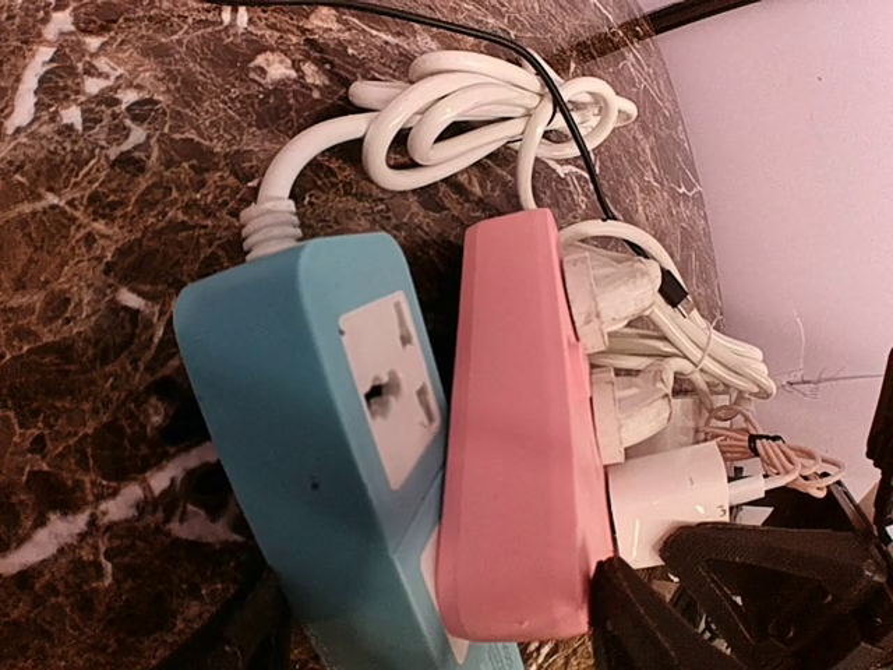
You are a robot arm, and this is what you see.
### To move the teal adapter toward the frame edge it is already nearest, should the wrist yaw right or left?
right

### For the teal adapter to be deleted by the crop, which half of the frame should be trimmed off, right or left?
left

